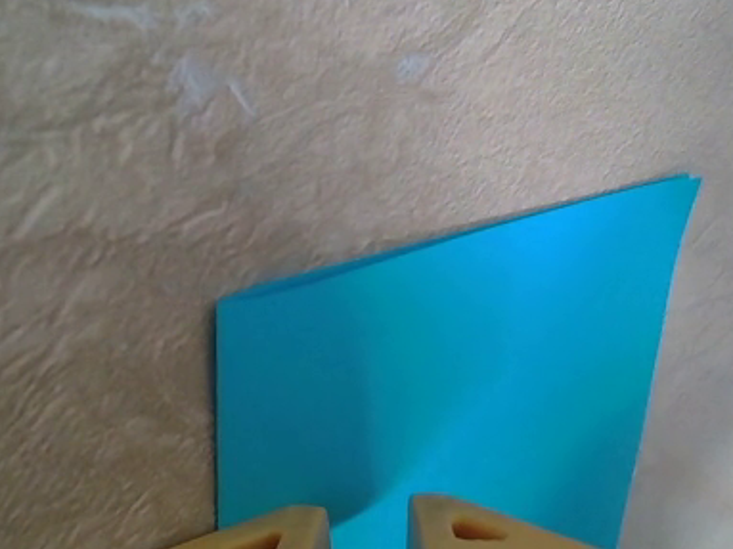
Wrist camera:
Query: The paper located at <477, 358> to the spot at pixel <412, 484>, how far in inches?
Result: 0.8 inches.
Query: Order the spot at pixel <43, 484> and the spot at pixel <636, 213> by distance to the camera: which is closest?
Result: The spot at pixel <43, 484>.
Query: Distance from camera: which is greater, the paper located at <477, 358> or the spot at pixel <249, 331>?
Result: The paper located at <477, 358>.
